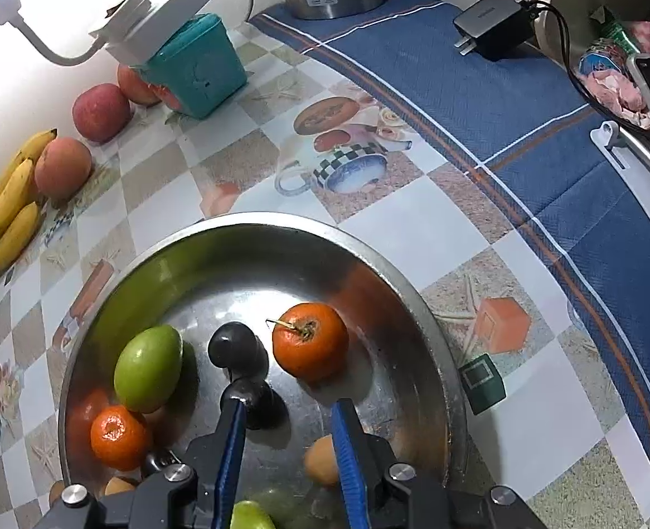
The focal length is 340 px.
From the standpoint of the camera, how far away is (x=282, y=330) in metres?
0.154

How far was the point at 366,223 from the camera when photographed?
20.4cm

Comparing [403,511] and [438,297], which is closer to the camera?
[403,511]

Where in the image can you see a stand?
(648, 188)

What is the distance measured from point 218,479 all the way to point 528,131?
27.7cm

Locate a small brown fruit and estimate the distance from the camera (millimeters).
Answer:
(321, 461), 132 millimeters

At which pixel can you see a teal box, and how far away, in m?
(198, 68), 0.257 m

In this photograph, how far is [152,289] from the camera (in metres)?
0.199

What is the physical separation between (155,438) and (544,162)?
12.48 inches

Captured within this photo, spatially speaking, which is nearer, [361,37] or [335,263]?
[335,263]

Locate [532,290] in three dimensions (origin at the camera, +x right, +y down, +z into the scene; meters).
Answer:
(0.114, 0.009, 0.162)

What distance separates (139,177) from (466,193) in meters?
0.275

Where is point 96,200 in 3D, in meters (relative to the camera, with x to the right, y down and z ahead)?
(-0.228, -0.076, 0.290)

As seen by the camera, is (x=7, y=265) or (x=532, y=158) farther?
(x=7, y=265)

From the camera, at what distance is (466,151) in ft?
0.695

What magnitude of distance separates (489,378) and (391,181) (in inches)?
5.14

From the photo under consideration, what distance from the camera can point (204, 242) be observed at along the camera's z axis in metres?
0.192

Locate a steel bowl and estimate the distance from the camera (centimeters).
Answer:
[421, 322], 13.8 centimeters

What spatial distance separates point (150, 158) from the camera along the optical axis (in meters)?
0.291

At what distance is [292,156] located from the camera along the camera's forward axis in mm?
240

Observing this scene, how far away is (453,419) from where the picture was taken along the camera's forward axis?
0.385ft

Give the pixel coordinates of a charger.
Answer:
[493, 30]
